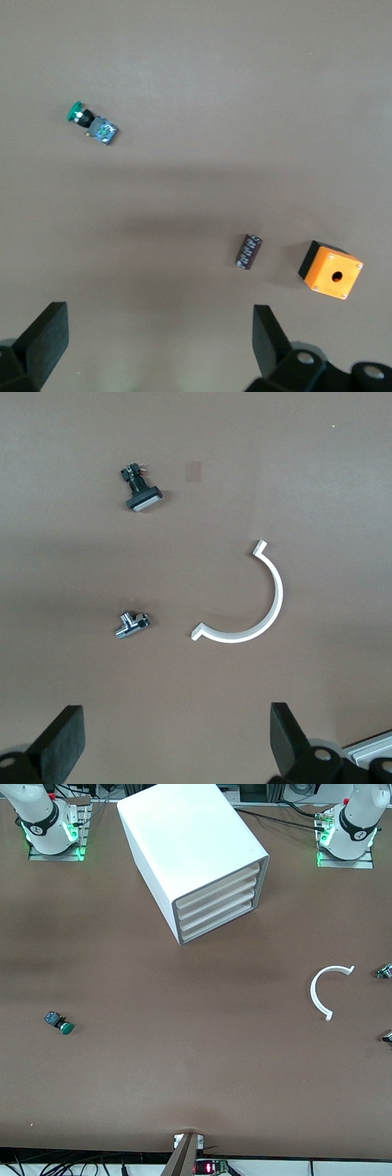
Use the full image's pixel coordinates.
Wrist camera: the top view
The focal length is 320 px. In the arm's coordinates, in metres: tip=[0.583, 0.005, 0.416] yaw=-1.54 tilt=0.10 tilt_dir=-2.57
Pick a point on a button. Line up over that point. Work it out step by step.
Button: at (91, 122)
Going straight down, the gripper lands at: (163, 183)
Gap right in the image ≈ -0.115 m
Gap up in the image ≈ 0.109 m
Image right, in the arm's axes = (cos(yaw), sin(yaw)) = (cos(-1.54), sin(-1.54)) = (0.031, -1.000)
Image up, in the arm's axes = (-sin(yaw), cos(yaw)) = (1.000, 0.031)
Move = gap right · image right + gap up · image up = -0.115 · (0.031, -1.000) + 0.109 · (1.000, 0.031) = (0.105, 0.118) m
Target = tip + move = (0.583, 0.005) + (0.105, 0.118) = (0.688, 0.123) m
Distance to move = √(0.105² + 0.118²) = 0.158 m
Already lined up (within 0.02 m)? 0.158 ≥ 0.02, so no
